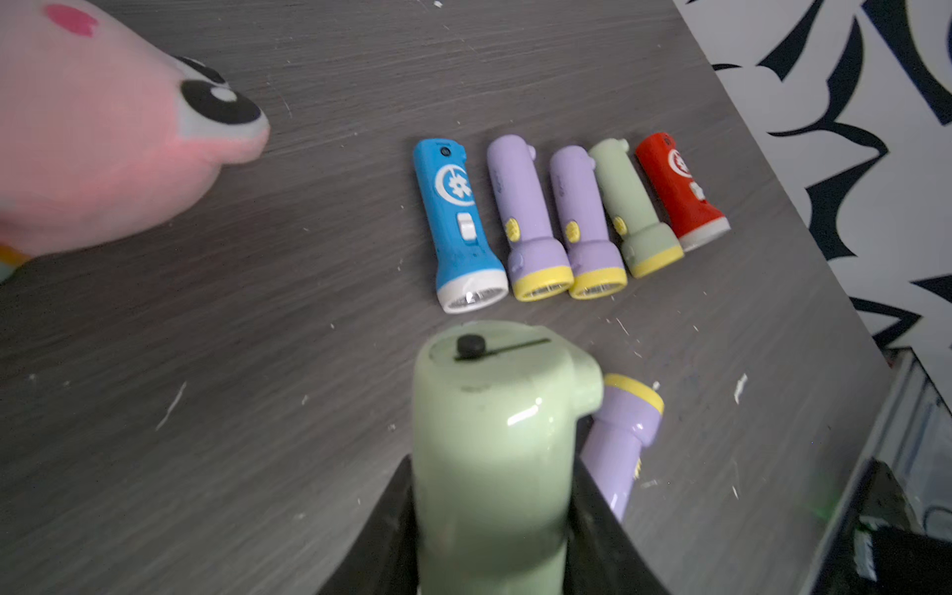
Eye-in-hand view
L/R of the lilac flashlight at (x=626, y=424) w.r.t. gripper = right
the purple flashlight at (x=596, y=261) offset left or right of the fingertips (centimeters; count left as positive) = -8.4
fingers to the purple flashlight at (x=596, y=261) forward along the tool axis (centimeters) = 17.0
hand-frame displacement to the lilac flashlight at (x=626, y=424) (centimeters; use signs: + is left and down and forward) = -9.7, 9.5, 10.1
